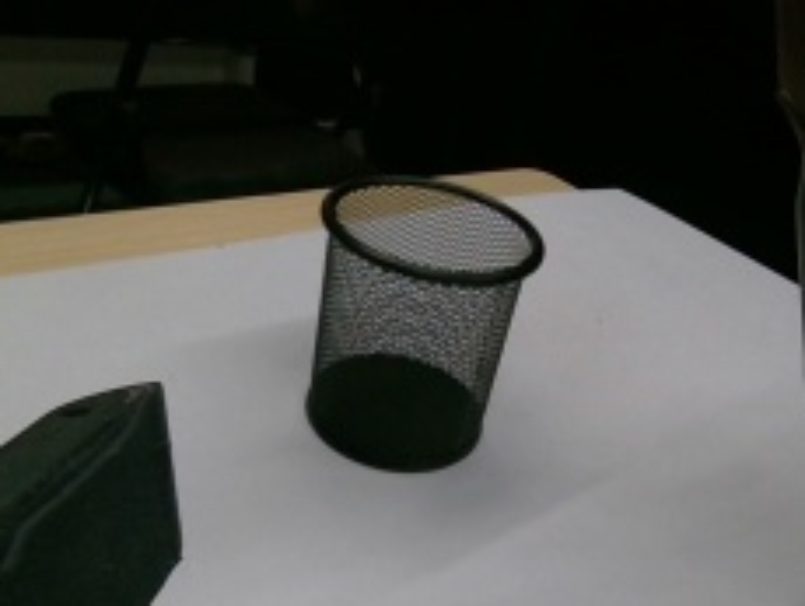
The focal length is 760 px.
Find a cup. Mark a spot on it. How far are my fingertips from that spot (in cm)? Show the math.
Where the fingertips would meet: at (541, 460), depth ≈ 11.2 cm
Cup: at (407, 362), depth ≈ 29.8 cm
Ahead = object depth − fingertip depth = 29.8 − 11.2 = 18.6 cm
Right of the fingertips ≈ -3.4 cm
Down from the fingertips ≈ -2.7 cm
Distance = √(ahead² + right² + down²) = √(18.6² + (-3.4)² + (-2.7)²) = 19.1 cm
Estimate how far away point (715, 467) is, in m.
0.387
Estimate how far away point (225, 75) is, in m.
1.551
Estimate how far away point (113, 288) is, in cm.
39.3
